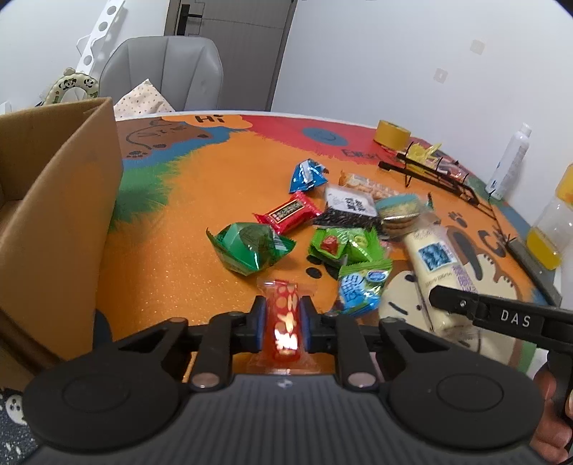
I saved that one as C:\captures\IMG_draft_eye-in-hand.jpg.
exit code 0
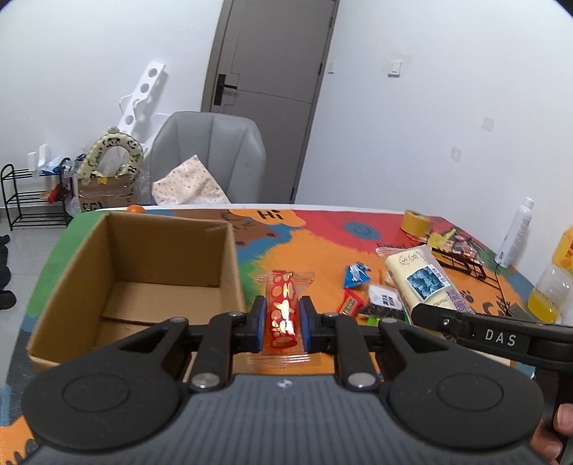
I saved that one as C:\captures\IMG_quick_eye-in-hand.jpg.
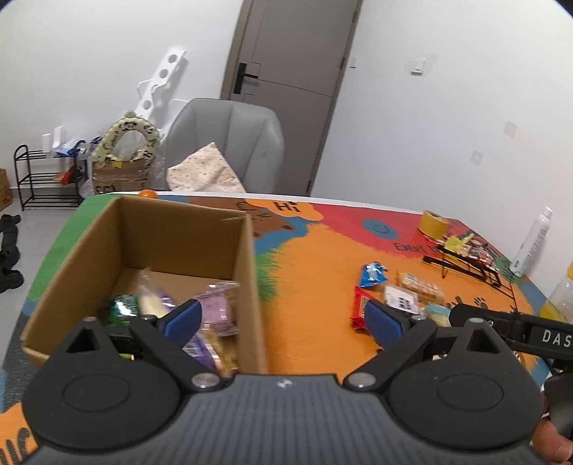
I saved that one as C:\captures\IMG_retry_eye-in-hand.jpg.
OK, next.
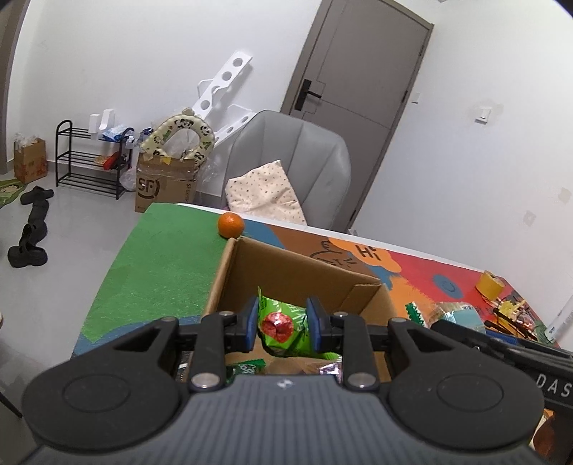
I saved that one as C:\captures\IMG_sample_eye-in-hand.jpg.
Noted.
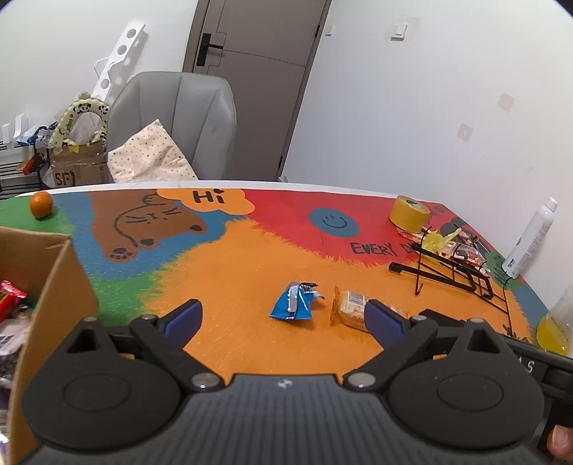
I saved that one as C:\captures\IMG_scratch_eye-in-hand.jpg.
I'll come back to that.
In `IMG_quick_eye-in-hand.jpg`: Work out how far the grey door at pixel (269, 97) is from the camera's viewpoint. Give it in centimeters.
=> From where the picture was taken, the grey door at pixel (269, 97) is about 177.1 centimeters away.
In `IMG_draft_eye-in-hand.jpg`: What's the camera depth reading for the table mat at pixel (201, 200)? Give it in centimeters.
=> The depth of the table mat at pixel (201, 200) is 25.1 centimeters.
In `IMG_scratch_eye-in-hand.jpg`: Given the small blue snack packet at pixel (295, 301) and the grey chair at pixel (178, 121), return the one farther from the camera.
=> Given the small blue snack packet at pixel (295, 301) and the grey chair at pixel (178, 121), the farther one from the lens is the grey chair.
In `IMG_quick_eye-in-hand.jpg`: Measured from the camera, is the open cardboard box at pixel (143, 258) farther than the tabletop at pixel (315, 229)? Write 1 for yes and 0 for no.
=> 0
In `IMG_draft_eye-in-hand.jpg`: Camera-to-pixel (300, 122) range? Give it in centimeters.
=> The picture puts pixel (300, 122) at a depth of 52.6 centimeters.
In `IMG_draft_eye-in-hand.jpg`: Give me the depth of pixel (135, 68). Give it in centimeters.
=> The camera sees pixel (135, 68) at a depth of 70.9 centimeters.
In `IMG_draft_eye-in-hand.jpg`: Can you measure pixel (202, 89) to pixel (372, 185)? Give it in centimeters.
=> Pixel (202, 89) and pixel (372, 185) are 78.9 centimeters apart.
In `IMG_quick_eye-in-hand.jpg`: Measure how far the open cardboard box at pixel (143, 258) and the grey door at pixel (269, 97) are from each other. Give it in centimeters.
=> The real-world distance between the open cardboard box at pixel (143, 258) and the grey door at pixel (269, 97) is approximately 182.6 centimeters.
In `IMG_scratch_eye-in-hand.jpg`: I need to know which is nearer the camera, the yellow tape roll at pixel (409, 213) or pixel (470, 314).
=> Of the yellow tape roll at pixel (409, 213) and pixel (470, 314), nearest the camera position is pixel (470, 314).
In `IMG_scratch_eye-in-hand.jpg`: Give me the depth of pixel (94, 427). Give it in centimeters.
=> Along the camera's viewing axis, pixel (94, 427) is 3.5 centimeters out.
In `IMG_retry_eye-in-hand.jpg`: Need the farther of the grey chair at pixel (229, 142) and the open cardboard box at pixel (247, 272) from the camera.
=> When the grey chair at pixel (229, 142) and the open cardboard box at pixel (247, 272) are compared by camera distance, the farther is the grey chair.
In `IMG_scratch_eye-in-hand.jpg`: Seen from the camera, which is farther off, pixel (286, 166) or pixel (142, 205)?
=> Between pixel (286, 166) and pixel (142, 205), the object deeper in the scene is pixel (286, 166).
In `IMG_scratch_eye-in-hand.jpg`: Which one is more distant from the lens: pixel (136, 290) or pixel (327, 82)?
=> As for pixel (136, 290) and pixel (327, 82), the farther away is pixel (327, 82).
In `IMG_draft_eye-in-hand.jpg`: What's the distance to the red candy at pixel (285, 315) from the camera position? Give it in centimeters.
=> Measured from the camera, the red candy at pixel (285, 315) is 13.1 centimeters away.
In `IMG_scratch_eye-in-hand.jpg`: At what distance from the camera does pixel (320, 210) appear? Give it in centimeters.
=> The depth of pixel (320, 210) is 48.2 centimeters.
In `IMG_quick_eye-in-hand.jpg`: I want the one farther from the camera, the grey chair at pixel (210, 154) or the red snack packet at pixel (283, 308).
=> Of the grey chair at pixel (210, 154) and the red snack packet at pixel (283, 308), the one sitting further away is the grey chair.
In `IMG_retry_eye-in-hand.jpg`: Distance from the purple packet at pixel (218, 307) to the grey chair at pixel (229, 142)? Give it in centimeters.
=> distance from the grey chair at pixel (229, 142) to the purple packet at pixel (218, 307) is roughly 92.4 centimeters
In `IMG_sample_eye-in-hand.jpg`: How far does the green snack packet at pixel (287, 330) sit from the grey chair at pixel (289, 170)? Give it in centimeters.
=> The distance of the grey chair at pixel (289, 170) from the green snack packet at pixel (287, 330) is about 96.0 centimeters.
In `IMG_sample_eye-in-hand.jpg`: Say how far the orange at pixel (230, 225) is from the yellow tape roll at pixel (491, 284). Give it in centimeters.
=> Between the orange at pixel (230, 225) and the yellow tape roll at pixel (491, 284), the distance is 64.9 centimeters.
